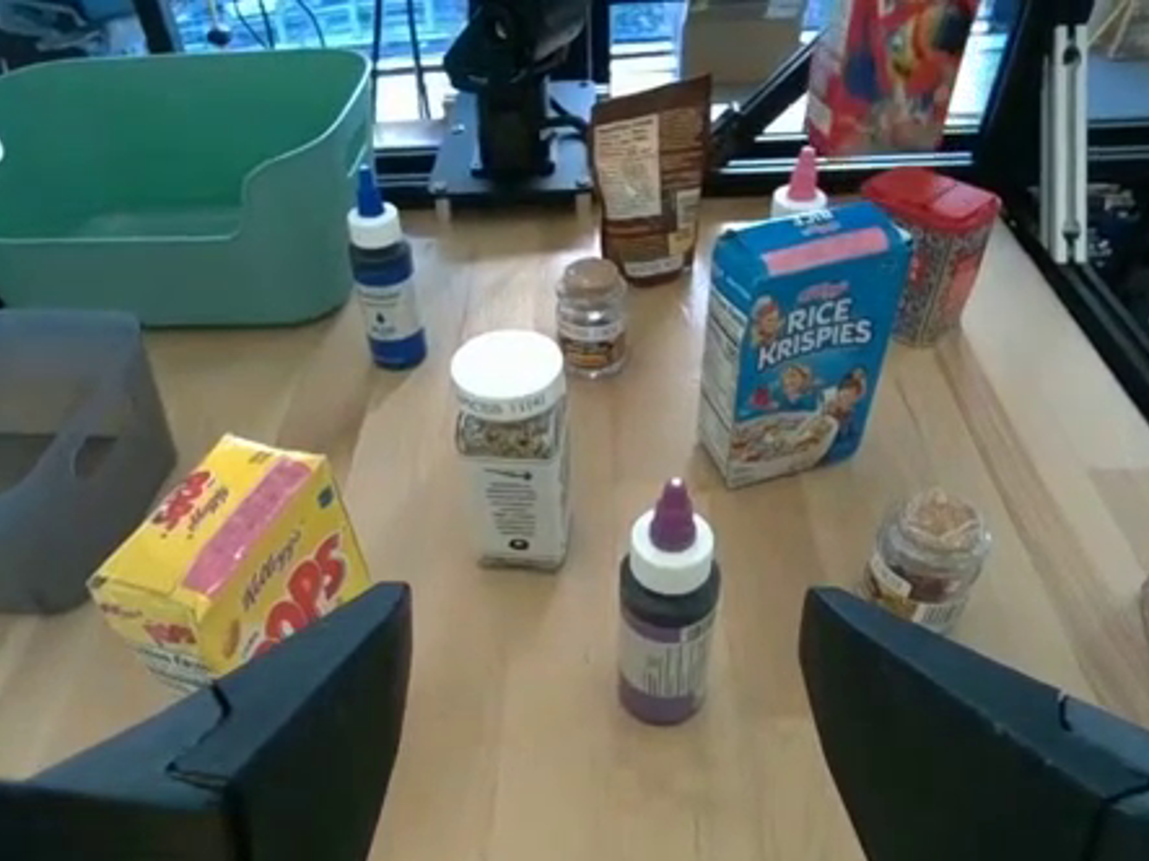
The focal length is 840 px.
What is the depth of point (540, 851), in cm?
30.4
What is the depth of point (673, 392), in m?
0.485
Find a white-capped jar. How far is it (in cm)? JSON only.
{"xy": [512, 447], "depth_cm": 34.0}
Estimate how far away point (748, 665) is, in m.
0.355
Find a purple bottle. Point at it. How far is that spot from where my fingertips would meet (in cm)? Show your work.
Where the fingertips would meet: at (604, 623), depth ≈ 11.0 cm
Purple bottle: at (667, 610), depth ≈ 28.6 cm
Ahead = object depth - fingertip depth = 28.6 - 11.0 = 17.6 cm
Right of the fingertips ≈ 3.8 cm
Down from the fingertips ≈ 2.7 cm
Distance = sqrt(ahead^2 + right^2 + down^2) = sqrt(17.6^2 + 3.8^2 + 2.7^2) = 18.2 cm
